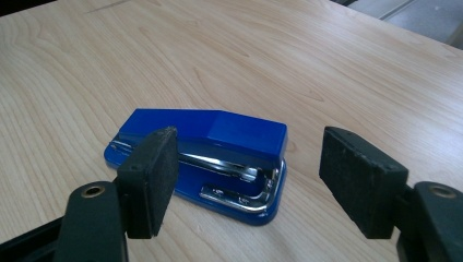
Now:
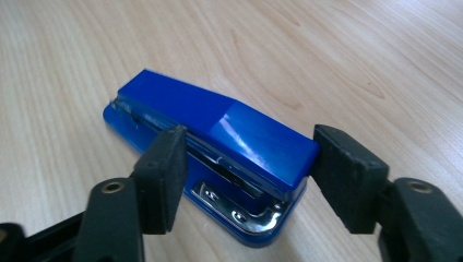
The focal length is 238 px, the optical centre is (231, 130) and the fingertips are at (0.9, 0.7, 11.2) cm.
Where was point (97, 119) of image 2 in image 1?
[89, 159]
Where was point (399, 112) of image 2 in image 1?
[337, 110]
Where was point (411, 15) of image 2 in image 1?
[332, 37]
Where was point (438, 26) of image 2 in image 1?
[354, 42]
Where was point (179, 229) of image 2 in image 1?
[176, 234]
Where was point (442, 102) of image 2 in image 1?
[367, 96]
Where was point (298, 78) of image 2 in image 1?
[254, 96]
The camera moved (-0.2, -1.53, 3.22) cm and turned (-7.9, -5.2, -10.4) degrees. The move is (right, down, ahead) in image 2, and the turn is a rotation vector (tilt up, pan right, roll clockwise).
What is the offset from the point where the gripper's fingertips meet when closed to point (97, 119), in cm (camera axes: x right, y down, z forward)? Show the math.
Same point in image 1: (89, 159)
Lens distortion: small
With the camera's turn undone = (89, 159) rotated by (7.9, 5.2, 10.4) degrees = (117, 103)
Shift in x = 117 - 97 = 20 px
Pixels from centre = 117 - 231 = -114 px
Depth = (focal length · move right - pixels from centre · move ahead) / shift = (238 · (-0.2) - (-114) · 3.22) / 20 = (-47.6 - (-367.08)) / 20 = 319.48 / 20 = 16.0 cm
Right of the camera = (x - centre x) · depth / focal length = (97 - 231) · 16.0 / 238 = -9.0 cm
Down from the camera = (y - centre y) · depth / focal length = (119 - 130) · 16.0 / 238 = -0.7 cm
From the fingertips = (right, down, depth) - fingertips = (-9.0, -0.7, 16.0) - (0.9, 0.7, 11.2) = (-9.9, -1.4, 4.8) cm
Would closing now pinch that exact spot? no
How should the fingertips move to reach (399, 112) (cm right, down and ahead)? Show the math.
Same point in image 1: (337, 110)
Lens distortion: small
With the camera's turn undone = (337, 110) rotated by (7.9, 5.2, 10.4) degrees = (371, 98)
Shift in x = 371 - 399 = -28 px
Pixels from centre = 371 - 231 = 140 px
Depth = (focal length · move right - pixels from centre · move ahead) / shift = (238 · (-0.2) - 140 · 3.22) / (-28) = (-47.6 - 450.8) / (-28) = -498.4 / (-28) = 17.8 cm
Right of the camera = (x - centre x) · depth / focal length = (399 - 231) · 17.8 / 238 = 12.6 cm
Down from the camera = (y - centre y) · depth / focal length = (112 - 130) · 17.8 / 238 = -1.3 cm
From the fingertips = (right, down, depth) - fingertips = (12.6, -1.3, 17.8) - (0.9, 0.7, 11.2) = (11.7, -2.0, 6.6) cm
Would closing now pinch that exact spot? no
